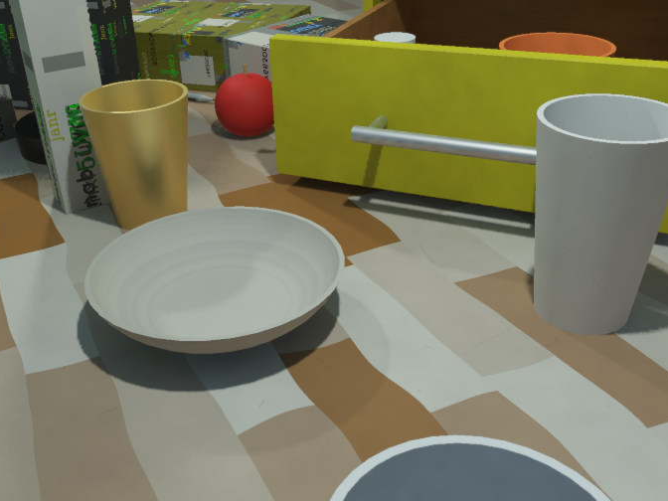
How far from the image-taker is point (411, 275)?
0.466 meters

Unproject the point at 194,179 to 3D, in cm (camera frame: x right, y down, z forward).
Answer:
(-11.5, -5.8, 60.3)

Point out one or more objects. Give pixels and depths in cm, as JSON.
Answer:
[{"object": "bowl", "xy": [215, 278], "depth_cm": 45.9}, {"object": "cup", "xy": [140, 146], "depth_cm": 48.4}]

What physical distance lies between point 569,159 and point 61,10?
0.344m

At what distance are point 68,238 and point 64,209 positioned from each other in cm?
4.4

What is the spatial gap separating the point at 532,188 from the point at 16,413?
34.7cm

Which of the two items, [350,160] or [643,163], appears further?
[350,160]

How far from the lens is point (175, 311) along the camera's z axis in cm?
42.8

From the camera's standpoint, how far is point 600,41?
525 millimetres

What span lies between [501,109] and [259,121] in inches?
9.69

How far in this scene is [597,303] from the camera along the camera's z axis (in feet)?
1.304

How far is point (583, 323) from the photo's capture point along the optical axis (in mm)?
406

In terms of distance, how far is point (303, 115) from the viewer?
1.799 feet

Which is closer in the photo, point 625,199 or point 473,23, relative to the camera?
point 625,199

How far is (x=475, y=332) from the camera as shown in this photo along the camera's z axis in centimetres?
41.3

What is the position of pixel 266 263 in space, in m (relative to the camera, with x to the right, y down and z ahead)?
(-0.043, 0.008, 0.467)

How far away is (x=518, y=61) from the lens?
0.469m

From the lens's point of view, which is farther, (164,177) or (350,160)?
(350,160)
